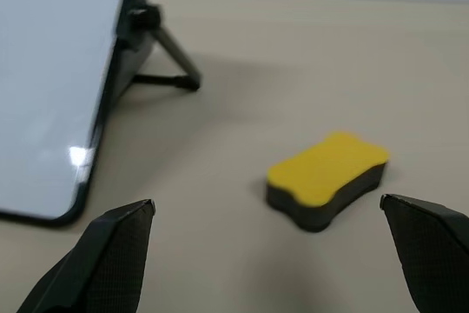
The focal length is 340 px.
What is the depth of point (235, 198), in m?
0.19
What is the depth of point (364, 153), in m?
0.18
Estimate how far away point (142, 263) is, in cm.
9.1
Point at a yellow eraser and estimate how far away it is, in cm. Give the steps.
Position in the image: (318, 182)
Edge pixels: (306, 150), (348, 204)
Apparent size = √((348 - 306)² + (204 - 150)²) = 68 px
Physical size ≈ 3.7 cm
Distance from the camera = focal length · physical size / apparent size = 340 · 3.7 / 68 = 18.5 cm
